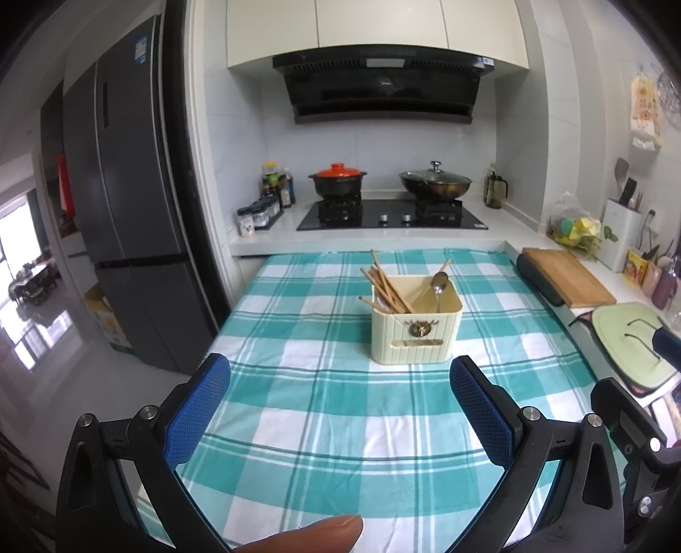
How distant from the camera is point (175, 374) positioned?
135.8 cm

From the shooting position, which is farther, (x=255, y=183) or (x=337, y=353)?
(x=255, y=183)

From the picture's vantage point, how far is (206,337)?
1111mm

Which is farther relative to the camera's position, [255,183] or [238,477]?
[255,183]

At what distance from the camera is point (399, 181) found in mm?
1295

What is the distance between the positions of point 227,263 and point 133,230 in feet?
1.63

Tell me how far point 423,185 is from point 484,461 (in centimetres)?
92.3

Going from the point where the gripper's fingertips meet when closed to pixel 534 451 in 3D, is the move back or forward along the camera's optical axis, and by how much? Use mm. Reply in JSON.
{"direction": "back", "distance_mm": 84}

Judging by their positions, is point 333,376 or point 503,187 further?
point 503,187

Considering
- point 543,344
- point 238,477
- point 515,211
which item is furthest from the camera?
point 515,211

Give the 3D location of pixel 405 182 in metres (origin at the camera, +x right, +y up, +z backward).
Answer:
(0.281, 0.414, -1.016)

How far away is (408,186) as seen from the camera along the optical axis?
101.8 cm

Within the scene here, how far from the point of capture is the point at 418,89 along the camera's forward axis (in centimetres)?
90.4

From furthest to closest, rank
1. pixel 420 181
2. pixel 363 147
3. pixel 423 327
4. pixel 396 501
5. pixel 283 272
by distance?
pixel 363 147, pixel 420 181, pixel 283 272, pixel 423 327, pixel 396 501

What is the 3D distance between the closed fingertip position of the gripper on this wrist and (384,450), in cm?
30.1

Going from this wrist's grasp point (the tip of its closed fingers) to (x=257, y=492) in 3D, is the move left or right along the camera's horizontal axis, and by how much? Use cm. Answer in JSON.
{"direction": "left", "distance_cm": 11.5}

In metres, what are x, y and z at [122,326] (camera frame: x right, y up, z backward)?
(-1.365, -0.286, -1.232)

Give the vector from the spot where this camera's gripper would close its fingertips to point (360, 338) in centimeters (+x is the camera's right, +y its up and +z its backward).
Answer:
(4.7, -8.5, -41.8)

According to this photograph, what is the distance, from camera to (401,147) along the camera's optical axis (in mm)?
1200

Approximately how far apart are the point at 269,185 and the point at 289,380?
1008 millimetres

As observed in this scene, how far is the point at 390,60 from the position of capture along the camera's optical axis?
74.6 cm

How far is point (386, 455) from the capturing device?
0.32 meters

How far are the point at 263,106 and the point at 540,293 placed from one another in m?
1.48

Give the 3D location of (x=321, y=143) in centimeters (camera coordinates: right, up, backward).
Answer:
(-8.9, 71.2, -122.7)

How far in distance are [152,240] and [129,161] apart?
0.35 m

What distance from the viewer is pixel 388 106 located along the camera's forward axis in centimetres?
101.9

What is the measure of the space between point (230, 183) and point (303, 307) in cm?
61.3
